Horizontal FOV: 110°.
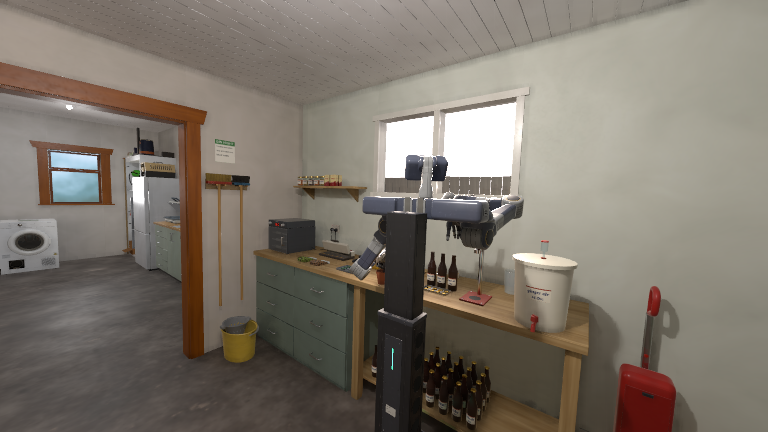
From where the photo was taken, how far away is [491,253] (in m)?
1.949

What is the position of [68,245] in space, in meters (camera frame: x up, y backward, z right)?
(-0.583, -5.391, -6.233)

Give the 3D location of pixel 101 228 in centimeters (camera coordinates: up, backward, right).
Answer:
(-26.3, -574.1, -594.3)

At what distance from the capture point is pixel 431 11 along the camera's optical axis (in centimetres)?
148.2

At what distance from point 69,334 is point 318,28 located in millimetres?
3766

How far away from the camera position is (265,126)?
2.808 m

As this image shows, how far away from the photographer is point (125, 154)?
19.533ft

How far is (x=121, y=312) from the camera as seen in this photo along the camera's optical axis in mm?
3253

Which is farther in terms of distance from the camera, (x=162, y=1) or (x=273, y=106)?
(x=273, y=106)

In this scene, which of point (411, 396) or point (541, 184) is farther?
point (541, 184)

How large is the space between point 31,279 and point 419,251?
657.1 cm

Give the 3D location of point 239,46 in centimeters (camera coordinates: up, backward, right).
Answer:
(118.5, -190.8, -101.0)

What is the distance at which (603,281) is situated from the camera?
1.578 metres

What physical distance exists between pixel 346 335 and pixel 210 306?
55.36 inches

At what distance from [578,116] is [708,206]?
29.46 inches

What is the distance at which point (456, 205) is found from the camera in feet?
3.180

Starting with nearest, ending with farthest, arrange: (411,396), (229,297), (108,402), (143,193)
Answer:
1. (411,396)
2. (108,402)
3. (229,297)
4. (143,193)

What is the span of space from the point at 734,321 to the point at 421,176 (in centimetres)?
164.5

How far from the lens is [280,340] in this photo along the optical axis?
8.356ft

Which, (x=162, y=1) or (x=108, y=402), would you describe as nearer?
(x=162, y=1)

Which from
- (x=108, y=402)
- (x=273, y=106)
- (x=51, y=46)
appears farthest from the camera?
(x=273, y=106)

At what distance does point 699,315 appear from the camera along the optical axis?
1.358 metres

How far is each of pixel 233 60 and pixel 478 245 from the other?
2.287 m
